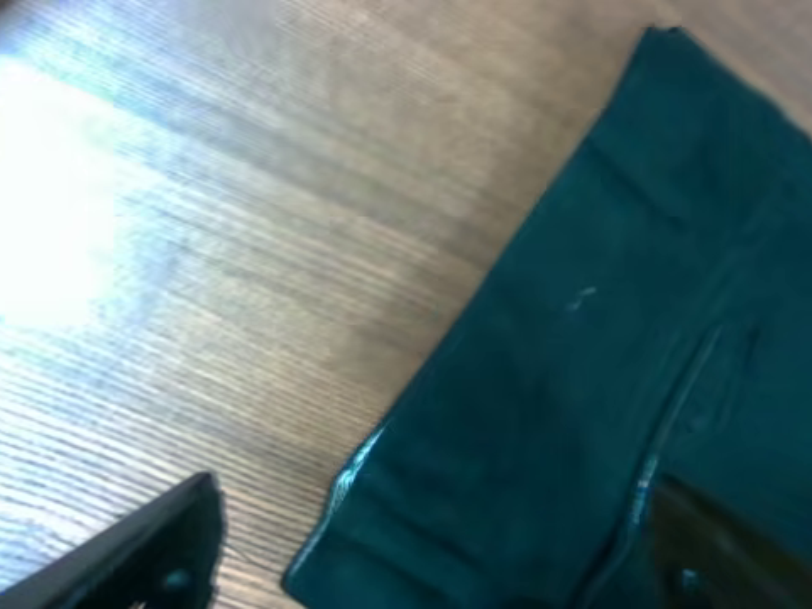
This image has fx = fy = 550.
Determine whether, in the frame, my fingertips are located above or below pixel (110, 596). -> above
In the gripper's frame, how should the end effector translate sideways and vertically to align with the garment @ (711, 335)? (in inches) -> right: 4.5 inches / down: 1.6 inches
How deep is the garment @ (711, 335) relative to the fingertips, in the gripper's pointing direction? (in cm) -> 13.0 centimetres
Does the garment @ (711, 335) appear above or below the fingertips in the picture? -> above
